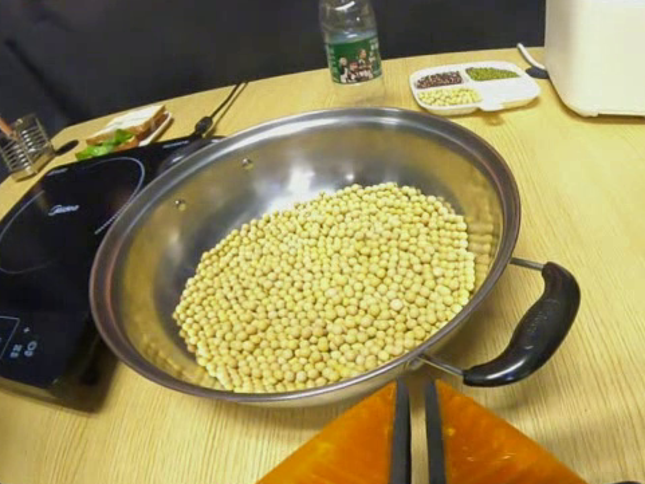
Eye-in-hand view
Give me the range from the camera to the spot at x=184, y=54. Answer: About 71.7 centimetres.
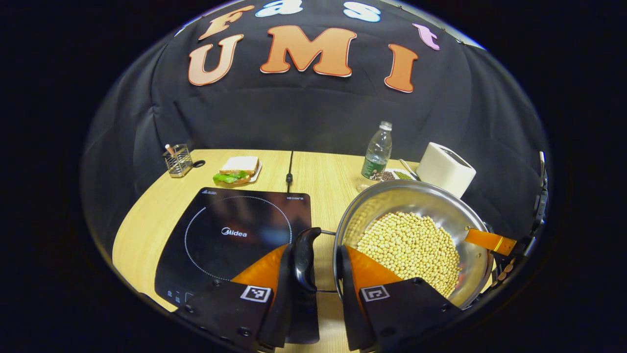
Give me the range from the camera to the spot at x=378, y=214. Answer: About 22.7 centimetres.
